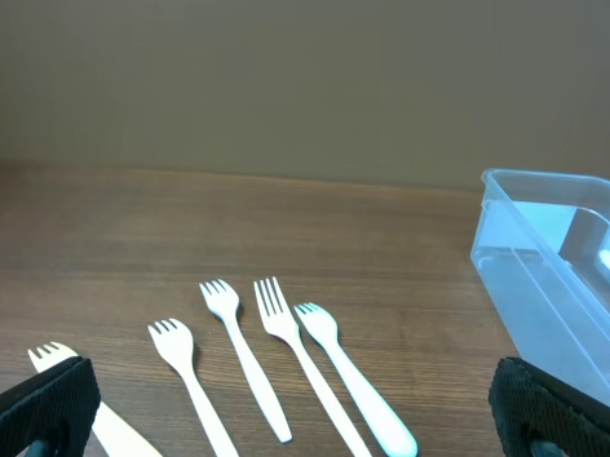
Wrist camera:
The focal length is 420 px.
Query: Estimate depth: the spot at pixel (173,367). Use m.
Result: Somewhere near 0.307 meters.
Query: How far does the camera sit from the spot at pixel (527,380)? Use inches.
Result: Depth: 3.2 inches.
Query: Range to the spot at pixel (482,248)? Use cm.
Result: It's 43.1 centimeters away.
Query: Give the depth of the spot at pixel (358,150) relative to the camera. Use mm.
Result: Roughly 606 millimeters.
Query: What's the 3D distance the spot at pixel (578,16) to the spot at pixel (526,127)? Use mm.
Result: I'd say 140 millimeters.
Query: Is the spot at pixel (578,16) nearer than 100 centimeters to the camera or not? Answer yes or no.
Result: yes
